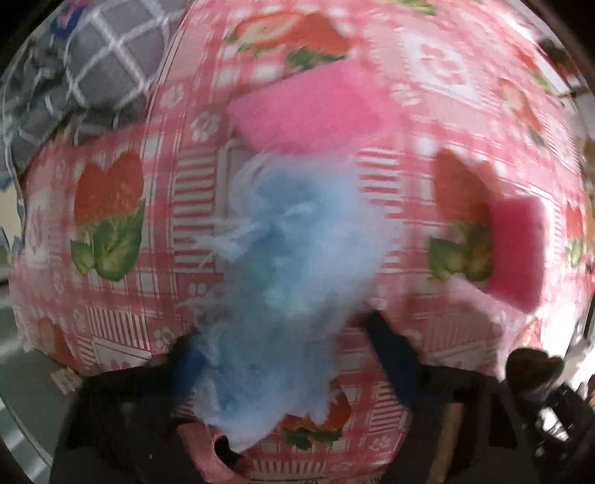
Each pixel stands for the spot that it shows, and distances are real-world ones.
Length of the straight line joining the spot at pixel <338, 357> and the spot at pixel <347, 340>? Answer: 1.2 centimetres.
Length of the straight line joining the spot at pixel <461, 297> and the spot at pixel <224, 357>? Answer: 14.3 centimetres.
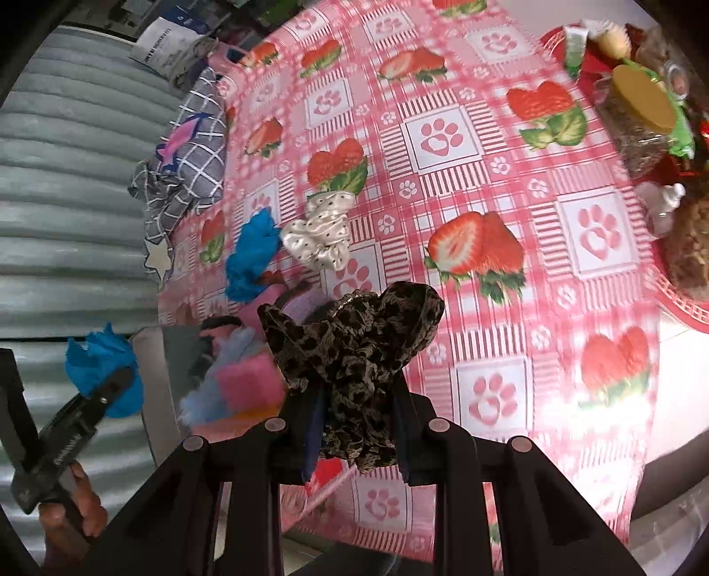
Length of the straight line joining the spot at pixel <485, 212> and the spot at pixel <170, 186>? Answer: 51.1 centimetres.
Length of the straight line joining the spot at pixel <576, 260> and the spot at pixel <438, 110>? Answer: 20.0 centimetres.
